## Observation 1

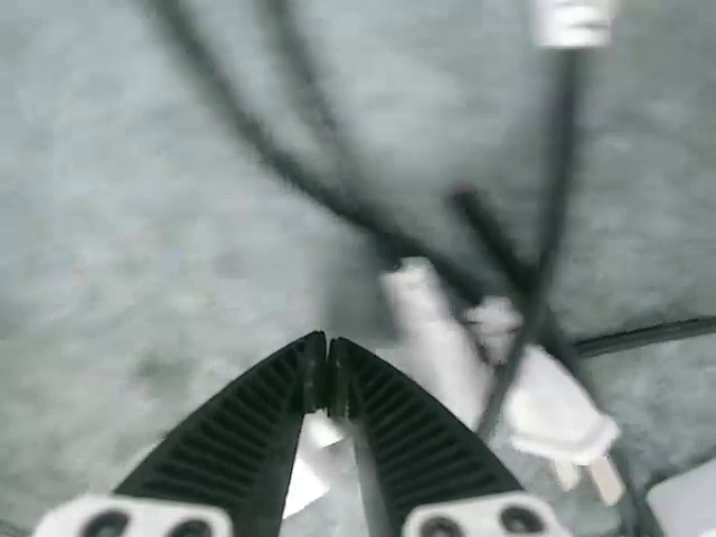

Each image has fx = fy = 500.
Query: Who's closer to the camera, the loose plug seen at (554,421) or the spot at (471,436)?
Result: spot at (471,436)
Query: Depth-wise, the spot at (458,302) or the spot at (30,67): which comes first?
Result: spot at (30,67)
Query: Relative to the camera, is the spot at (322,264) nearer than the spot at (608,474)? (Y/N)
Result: Y
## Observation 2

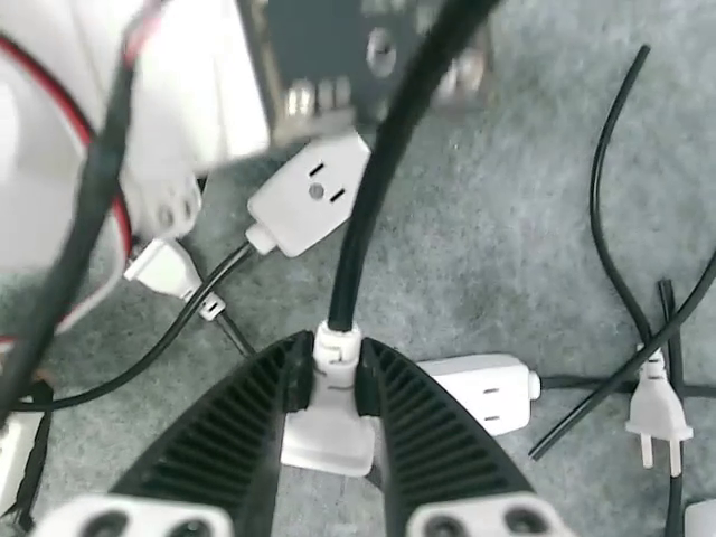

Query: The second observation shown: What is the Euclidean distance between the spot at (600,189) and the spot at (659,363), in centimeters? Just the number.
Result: 7.9
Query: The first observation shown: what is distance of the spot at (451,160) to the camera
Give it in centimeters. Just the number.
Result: 10.4
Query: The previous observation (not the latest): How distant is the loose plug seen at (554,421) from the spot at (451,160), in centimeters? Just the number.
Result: 6.5
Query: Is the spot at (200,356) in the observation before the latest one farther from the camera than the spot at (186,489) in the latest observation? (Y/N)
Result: Y
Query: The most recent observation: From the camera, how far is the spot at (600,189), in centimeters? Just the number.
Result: 21.3
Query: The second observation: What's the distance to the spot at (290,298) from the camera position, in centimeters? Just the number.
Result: 21.6
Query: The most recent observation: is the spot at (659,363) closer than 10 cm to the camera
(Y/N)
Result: N
